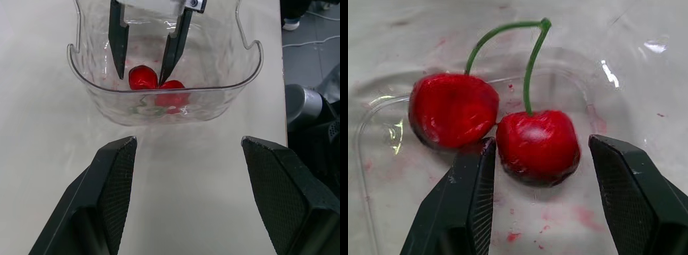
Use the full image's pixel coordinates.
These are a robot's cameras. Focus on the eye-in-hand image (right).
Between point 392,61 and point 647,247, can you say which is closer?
point 647,247

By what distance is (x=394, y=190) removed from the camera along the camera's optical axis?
102mm

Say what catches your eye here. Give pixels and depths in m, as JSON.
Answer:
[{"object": "stem", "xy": [532, 64], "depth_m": 0.107}]

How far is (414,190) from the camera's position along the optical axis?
0.102 metres

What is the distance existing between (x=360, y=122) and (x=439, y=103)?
1.40 inches

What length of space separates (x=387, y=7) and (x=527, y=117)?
76 mm

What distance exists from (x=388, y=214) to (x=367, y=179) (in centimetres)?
1.6

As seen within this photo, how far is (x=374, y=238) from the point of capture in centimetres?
9.9

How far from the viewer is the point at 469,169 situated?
7.8 centimetres

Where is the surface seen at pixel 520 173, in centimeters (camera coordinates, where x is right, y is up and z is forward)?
(0.1, -1.7, 9.7)

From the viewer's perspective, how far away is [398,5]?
4.29 inches

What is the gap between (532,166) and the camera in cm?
9.4

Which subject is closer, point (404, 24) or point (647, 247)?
point (647, 247)

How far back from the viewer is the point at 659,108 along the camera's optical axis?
0.113 m

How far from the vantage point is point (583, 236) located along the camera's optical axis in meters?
0.103

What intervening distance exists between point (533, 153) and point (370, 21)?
0.288ft

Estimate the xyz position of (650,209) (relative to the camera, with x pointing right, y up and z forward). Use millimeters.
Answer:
(32, -20, 61)

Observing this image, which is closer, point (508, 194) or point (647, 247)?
point (647, 247)
